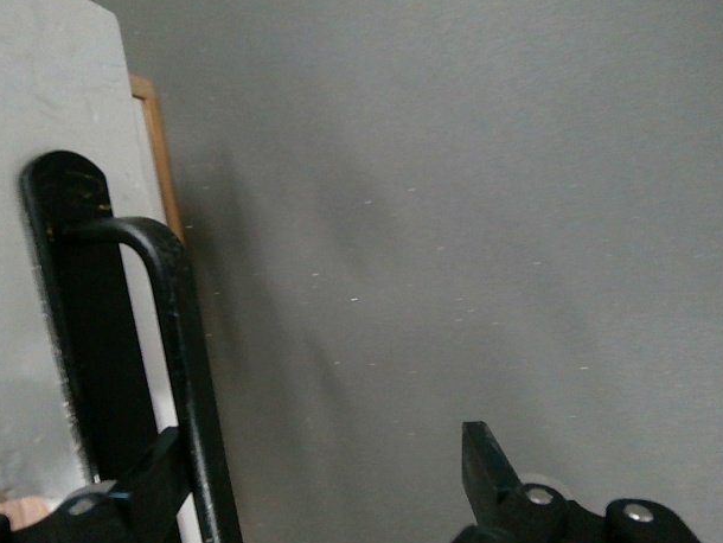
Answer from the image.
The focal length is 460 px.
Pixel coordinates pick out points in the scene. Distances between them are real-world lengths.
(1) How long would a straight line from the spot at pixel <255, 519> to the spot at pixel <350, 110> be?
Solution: The distance of the spot at pixel <255, 519> from the spot at pixel <350, 110> is about 29 cm.
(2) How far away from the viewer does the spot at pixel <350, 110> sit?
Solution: The spot at pixel <350, 110> sits 27 cm from the camera.
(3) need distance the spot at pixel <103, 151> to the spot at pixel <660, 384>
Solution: A string stretched from the spot at pixel <103, 151> to the spot at pixel <660, 384> would measure 29 cm.
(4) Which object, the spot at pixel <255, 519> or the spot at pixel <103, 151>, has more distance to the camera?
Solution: For the spot at pixel <255, 519> versus the spot at pixel <103, 151>, the deeper object is the spot at pixel <255, 519>.
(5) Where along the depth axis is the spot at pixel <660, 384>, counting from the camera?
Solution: The distance from the camera to the spot at pixel <660, 384> is 25 cm.
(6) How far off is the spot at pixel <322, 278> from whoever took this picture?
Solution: Measured from the camera, the spot at pixel <322, 278> is 29 cm away.
